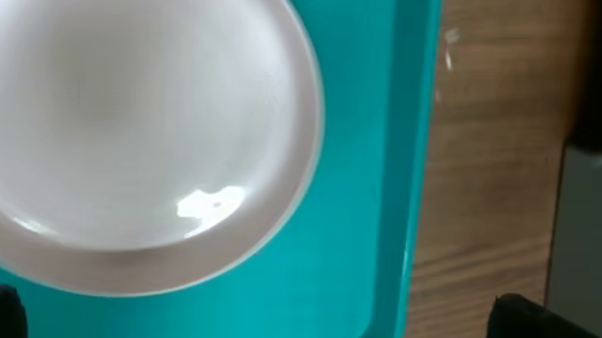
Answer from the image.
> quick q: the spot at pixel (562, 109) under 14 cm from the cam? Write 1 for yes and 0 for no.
0
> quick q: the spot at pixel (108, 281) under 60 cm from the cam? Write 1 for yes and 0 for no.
1
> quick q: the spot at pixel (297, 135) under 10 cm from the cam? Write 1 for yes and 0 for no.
0
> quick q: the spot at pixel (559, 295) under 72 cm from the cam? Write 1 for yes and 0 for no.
1
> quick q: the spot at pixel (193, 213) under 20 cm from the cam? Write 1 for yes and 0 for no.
0
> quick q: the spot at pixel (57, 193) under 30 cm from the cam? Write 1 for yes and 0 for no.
1
